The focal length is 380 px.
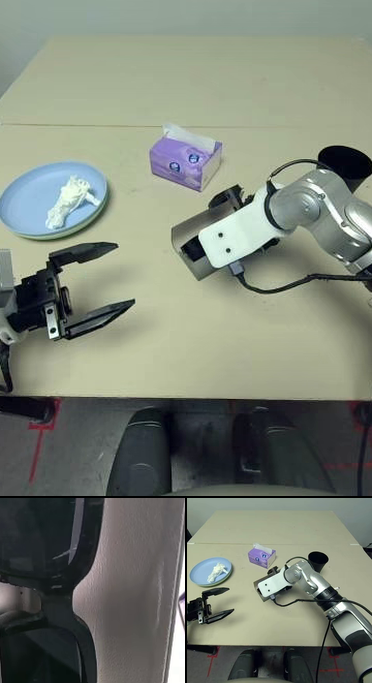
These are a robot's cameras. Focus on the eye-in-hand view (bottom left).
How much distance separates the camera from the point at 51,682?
0.505ft

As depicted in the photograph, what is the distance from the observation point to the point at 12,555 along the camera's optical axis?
0.13 m

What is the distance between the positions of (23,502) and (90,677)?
0.250ft

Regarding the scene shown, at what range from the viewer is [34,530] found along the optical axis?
0.415ft

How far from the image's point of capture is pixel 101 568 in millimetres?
179

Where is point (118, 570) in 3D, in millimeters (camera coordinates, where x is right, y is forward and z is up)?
(11, 170, 9)

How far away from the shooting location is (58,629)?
0.14 meters

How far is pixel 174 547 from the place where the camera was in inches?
5.68

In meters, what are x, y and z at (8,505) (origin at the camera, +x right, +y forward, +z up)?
(-0.028, 0.123, 0.028)

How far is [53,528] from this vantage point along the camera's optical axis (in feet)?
0.42

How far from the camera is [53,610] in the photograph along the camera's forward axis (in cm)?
14.1

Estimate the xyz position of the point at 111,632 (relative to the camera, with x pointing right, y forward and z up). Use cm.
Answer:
(0.9, 18.3, -2.0)

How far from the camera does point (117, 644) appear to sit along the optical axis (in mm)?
182

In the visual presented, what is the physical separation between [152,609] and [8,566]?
0.06 m
